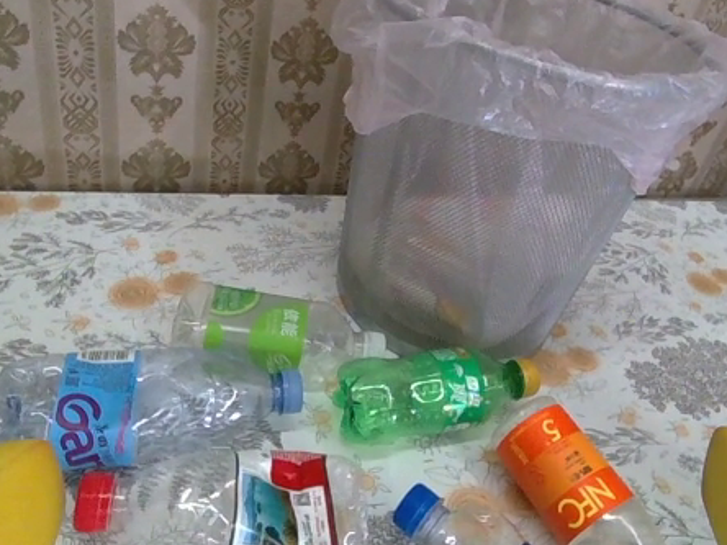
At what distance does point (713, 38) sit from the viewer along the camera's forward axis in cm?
45.0

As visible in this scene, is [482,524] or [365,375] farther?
[365,375]

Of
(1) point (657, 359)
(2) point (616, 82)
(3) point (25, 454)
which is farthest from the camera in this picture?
(1) point (657, 359)

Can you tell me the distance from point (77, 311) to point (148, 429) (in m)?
0.17

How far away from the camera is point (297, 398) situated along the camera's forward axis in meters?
0.45

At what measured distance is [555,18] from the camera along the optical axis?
55.8 cm

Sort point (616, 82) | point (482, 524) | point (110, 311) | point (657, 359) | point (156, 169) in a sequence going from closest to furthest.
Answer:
1. point (616, 82)
2. point (482, 524)
3. point (110, 311)
4. point (657, 359)
5. point (156, 169)

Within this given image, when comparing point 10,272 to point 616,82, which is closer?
point 616,82

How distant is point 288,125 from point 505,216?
0.32 m

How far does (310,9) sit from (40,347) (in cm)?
38.2

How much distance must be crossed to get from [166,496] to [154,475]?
20mm

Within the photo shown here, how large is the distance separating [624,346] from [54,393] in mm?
494

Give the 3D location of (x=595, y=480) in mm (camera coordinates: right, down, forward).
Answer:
(149, 133, 416)

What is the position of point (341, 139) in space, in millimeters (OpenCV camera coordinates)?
(-25, -148, 703)

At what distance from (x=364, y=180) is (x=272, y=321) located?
12.7 centimetres

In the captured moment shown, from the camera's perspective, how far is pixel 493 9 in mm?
556

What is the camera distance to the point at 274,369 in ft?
1.56

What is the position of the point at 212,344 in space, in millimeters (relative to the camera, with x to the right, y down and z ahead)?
(-109, 51, 463)

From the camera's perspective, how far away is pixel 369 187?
1.591 ft

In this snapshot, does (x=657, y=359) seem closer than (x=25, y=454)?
No

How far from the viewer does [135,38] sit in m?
0.57

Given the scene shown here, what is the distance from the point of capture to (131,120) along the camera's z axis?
24.40 inches

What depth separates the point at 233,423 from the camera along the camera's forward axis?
1.470ft
